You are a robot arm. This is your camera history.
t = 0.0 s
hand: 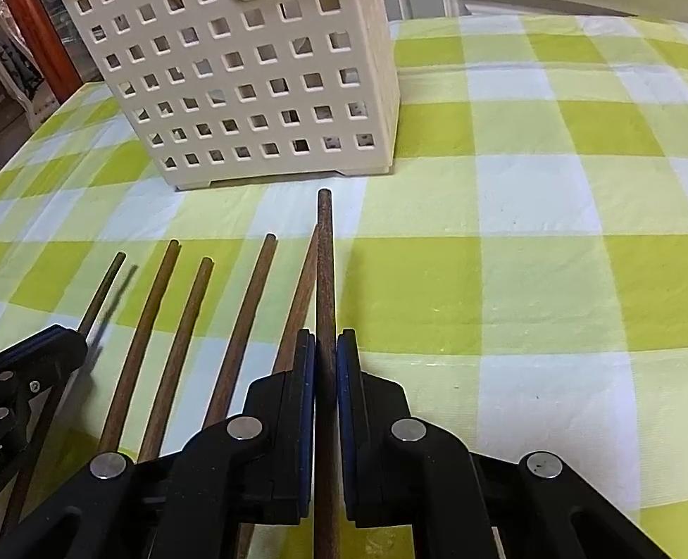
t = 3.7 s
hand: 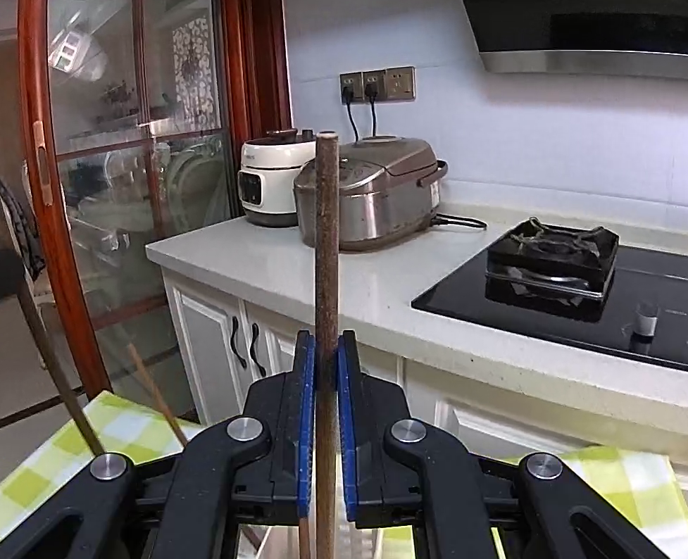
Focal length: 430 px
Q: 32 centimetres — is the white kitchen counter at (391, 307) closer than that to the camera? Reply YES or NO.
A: NO.
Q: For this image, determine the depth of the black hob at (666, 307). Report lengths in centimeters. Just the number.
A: 53.1
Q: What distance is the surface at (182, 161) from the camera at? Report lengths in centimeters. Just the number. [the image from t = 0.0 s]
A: 23.2
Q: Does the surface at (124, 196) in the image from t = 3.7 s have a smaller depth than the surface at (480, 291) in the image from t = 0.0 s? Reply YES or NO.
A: NO.
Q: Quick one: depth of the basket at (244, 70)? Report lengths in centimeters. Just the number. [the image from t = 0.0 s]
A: 17.8
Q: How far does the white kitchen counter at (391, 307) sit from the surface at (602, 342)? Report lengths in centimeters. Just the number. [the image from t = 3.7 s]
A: 31.4
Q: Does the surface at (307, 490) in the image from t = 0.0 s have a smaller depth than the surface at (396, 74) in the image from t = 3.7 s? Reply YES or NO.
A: YES.
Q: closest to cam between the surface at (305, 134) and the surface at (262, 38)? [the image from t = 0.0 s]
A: surface at (262, 38)
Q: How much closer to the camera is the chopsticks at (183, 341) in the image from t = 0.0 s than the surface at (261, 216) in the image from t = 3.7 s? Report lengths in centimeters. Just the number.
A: 95.0
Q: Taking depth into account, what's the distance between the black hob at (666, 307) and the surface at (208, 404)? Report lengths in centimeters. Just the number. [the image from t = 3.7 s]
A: 115.7
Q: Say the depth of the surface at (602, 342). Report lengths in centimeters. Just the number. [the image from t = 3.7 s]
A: 48.5
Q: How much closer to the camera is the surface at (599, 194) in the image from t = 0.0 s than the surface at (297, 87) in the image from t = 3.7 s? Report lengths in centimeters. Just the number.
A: 115.5
